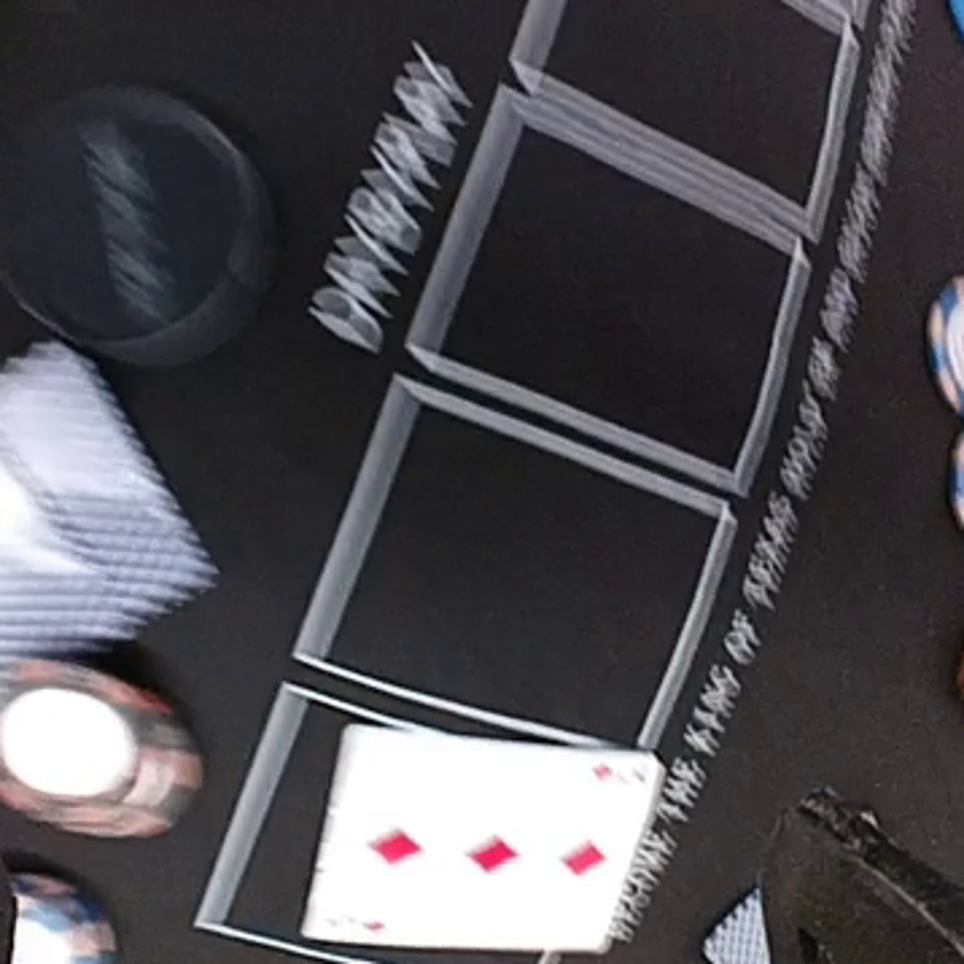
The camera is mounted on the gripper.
Q: Distance from the jaw tips to the card located at (464,844) along the approach axis?
1: 0.087 m 2: 0.127 m 3: 0.185 m
A: 1
Q: Which way is the card located at (464,844), left or right of the gripper jaws?
1: left 2: right
A: 2
